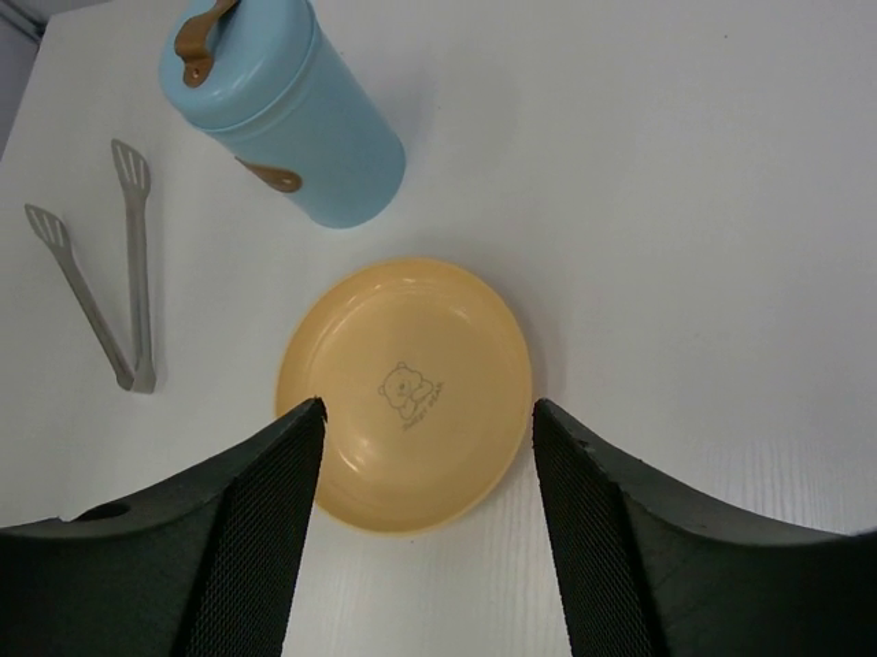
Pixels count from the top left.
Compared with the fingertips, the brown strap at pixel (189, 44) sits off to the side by 14.0 cm to the left.
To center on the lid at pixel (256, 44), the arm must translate left.
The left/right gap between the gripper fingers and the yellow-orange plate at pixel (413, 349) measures 1.5 cm to the left.
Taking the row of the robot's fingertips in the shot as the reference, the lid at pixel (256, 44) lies above it.
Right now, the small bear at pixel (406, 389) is 25.4 cm from the gripper tips.
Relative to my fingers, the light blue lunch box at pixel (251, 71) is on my left.
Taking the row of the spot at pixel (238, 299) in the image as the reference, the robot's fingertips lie below it.
